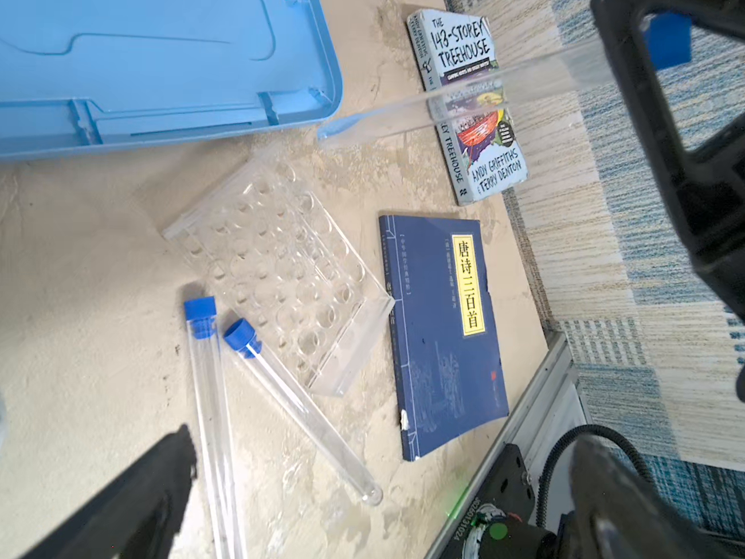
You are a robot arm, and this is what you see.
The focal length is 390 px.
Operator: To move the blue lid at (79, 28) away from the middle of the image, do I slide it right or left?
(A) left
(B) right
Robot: (A)
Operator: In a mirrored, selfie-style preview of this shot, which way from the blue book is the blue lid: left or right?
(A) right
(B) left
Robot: (A)
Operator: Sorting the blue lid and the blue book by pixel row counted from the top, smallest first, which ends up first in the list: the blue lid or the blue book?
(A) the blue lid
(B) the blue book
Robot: (A)
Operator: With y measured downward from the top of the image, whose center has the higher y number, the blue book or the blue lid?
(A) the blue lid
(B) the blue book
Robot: (B)
